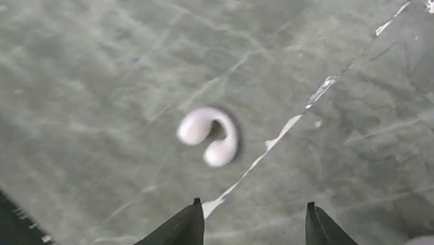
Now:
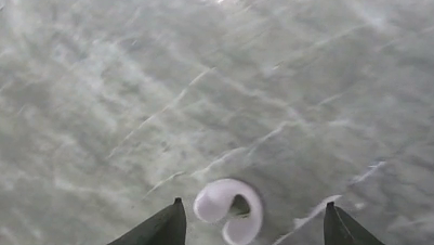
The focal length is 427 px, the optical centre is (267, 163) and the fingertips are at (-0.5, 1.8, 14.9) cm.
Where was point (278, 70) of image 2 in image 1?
[239, 4]
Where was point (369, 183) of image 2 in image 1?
[324, 101]
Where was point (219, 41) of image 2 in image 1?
out of view
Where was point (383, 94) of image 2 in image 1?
[327, 17]
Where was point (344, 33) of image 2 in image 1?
out of view
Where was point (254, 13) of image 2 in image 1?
out of view
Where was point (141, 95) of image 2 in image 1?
[132, 39]
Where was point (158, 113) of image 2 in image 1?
[148, 53]
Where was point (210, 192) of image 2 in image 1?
[192, 119]
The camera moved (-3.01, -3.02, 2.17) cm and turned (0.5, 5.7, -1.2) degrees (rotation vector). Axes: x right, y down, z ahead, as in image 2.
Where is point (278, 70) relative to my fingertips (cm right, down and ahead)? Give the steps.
Same point in image 1: (239, 4)
Lens distortion: small
Corrected for the turn = (239, 4) rotated by (-0.5, -5.7, 1.2) degrees = (199, 5)
Shift in x = 199 - 278 = -79 px
Pixels from centre = 199 - 267 = -68 px
Depth = (focal length × move right - pixels from centre × move ahead) / shift = (427 × (-3.01) - (-68) × 2.17) / (-79) = (-1285.27 - (-147.56)) / (-79) = -1137.71 / (-79) = 14.4 cm
Right of the camera = (x - centre x) × depth / focal length = (278 - 267) × 14.4 / 427 = 0.4 cm
Down from the camera = (y - centre y) × depth / focal length = (70 - 163) × 14.4 / 427 = -3.1 cm
From the fingertips = (right, down, depth) - fingertips = (0.4, -3.1, 14.4) - (-0.5, 1.8, 14.9) = (0.9, -4.9, -0.5) cm
Between the fingers? no
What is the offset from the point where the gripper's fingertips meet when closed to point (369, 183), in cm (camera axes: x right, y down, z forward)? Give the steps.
Same point in image 1: (324, 101)
Lens distortion: small
Corrected for the turn = (324, 101) rotated by (-0.5, -5.7, 1.2) degrees = (282, 106)
Shift in x = 282 - 369 = -87 px
Pixels from centre = 282 - 267 = 15 px
Depth = (focal length × move right - pixels from centre × move ahead) / shift = (427 × (-3.01) - 15 × 2.17) / (-87) = (-1285.27 - 32.55) / (-87) = -1317.82 / (-87) = 15.1 cm
Right of the camera = (x - centre x) × depth / focal length = (369 - 267) × 15.1 / 427 = 3.6 cm
Down from the camera = (y - centre y) × depth / focal length = (183 - 163) × 15.1 / 427 = 0.7 cm
From the fingertips = (right, down, depth) - fingertips = (3.6, 0.7, 15.1) - (-0.5, 1.8, 14.9) = (4.1, -1.1, 0.2) cm
Between the fingers? maybe
